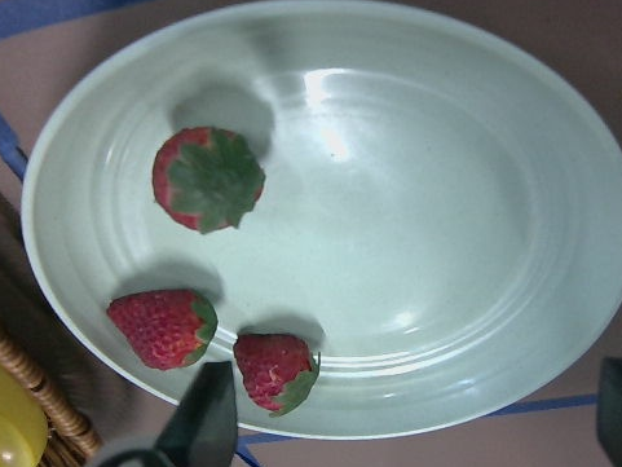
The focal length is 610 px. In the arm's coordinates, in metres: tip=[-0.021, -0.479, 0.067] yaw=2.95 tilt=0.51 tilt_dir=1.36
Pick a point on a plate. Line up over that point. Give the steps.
Plate: pixel (441, 230)
Where the gripper would land: (409, 213)
Offset right in the image ≈ 0.011 m
Offset up in the image ≈ -0.009 m
Image right, in the arm's axes = (cos(yaw), sin(yaw)) = (cos(2.95), sin(2.95)) = (-0.982, 0.190)
Image up, in the arm's axes = (-sin(yaw), cos(yaw)) = (-0.190, -0.982)
Move = offset right × image right + offset up × image up = 0.011 × (-0.982, 0.190) + (-0.009) × (-0.190, -0.982) = (-0.009, 0.011) m
New position = tip + move = (-0.021, -0.479) + (-0.009, 0.011) = (-0.030, -0.468) m
Distance to move = √((-0.009)² + 0.011²) = 0.014 m
Already lined up (within 0.02 m)? 0.014 < 0.02, so yes
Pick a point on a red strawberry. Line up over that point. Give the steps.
Red strawberry: pixel (168, 326)
Where the gripper would land: (409, 213)
Offset right in the image ≈ -0.086 m
Offset up in the image ≈ -0.035 m
Image right, in the arm's axes = (cos(yaw), sin(yaw)) = (cos(2.95), sin(2.95)) = (-0.982, 0.190)
Image up, in the arm's axes = (-sin(yaw), cos(yaw)) = (-0.190, -0.982)
Move = offset right × image right + offset up × image up = -0.086 × (-0.982, 0.190) + (-0.035) × (-0.190, -0.982) = (0.091, 0.018) m
New position = tip + move = (-0.021, -0.479) + (0.091, 0.018) = (0.070, -0.461) m
Distance to move = √(0.091² + 0.018²) = 0.093 m
Already lined up (within 0.02 m)? 0.093 ≥ 0.02, so no
